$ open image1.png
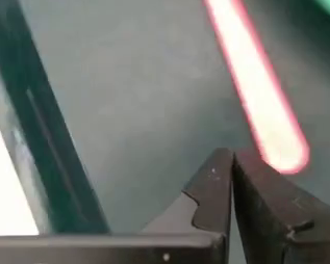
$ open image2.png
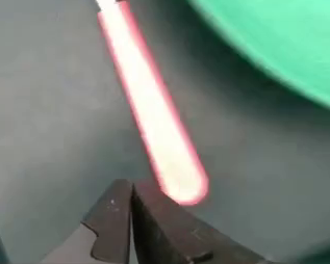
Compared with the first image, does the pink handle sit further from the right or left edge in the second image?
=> right
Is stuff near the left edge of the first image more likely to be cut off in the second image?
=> yes
